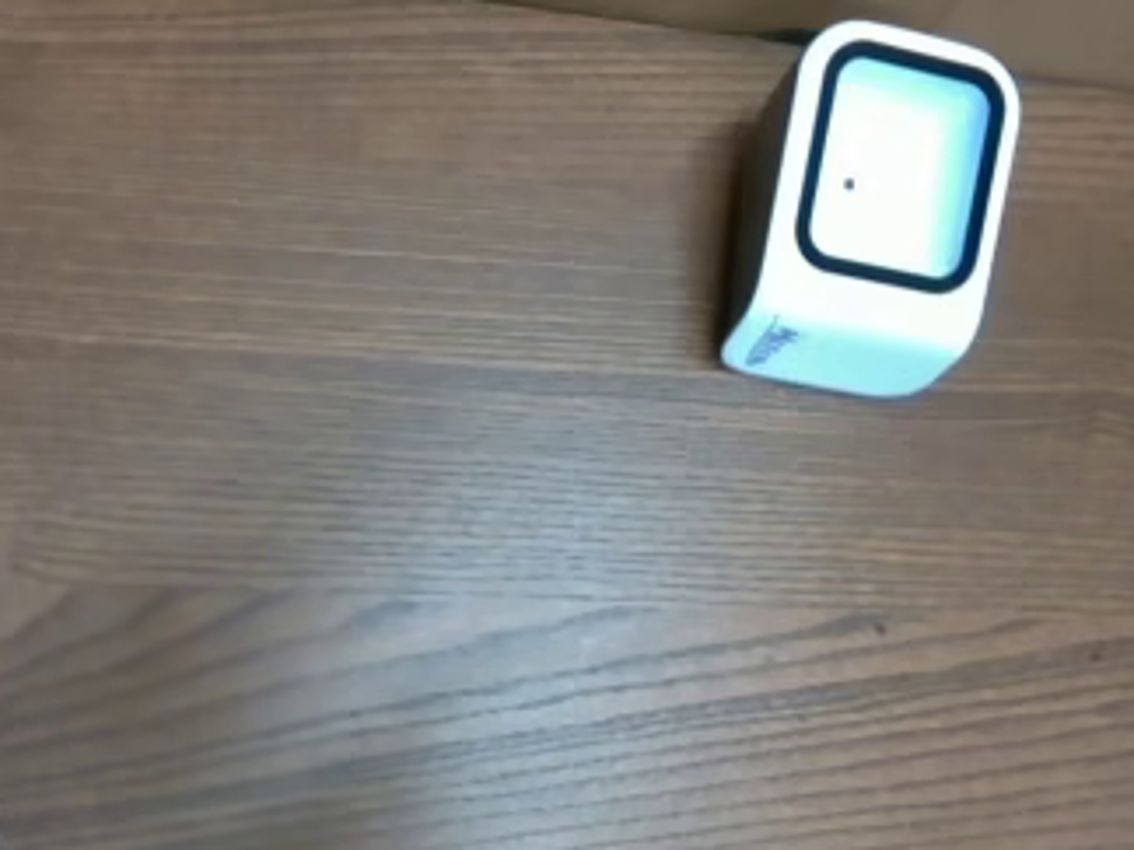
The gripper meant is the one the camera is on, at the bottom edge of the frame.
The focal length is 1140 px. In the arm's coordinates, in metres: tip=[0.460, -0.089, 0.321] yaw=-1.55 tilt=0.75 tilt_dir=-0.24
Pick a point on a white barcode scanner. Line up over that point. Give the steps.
White barcode scanner: at (890, 120)
Spot straight below the gripper: (357, 766)
Gap right in the picture ≈ 0.175 m
Gap up in the picture ≈ 0.228 m
Picture right, in the arm's axes = (cos(yaw), sin(yaw)) = (cos(-1.55), sin(-1.55)) = (0.021, -1.000)
Picture up, in the arm's axes = (-sin(yaw), cos(yaw)) = (1.000, 0.021)
Move = gap right × picture right + gap up × picture up = 0.175 × (0.021, -1.000) + 0.228 × (1.000, 0.021) = (0.232, -0.170) m
Target = tip + move = (0.460, -0.089) + (0.232, -0.170) = (0.692, -0.259) m
Length of the move = √(0.232² + (-0.170)²) = 0.288 m
Lined up to begin with (within 0.02 m)? 0.288 ≥ 0.02, so no
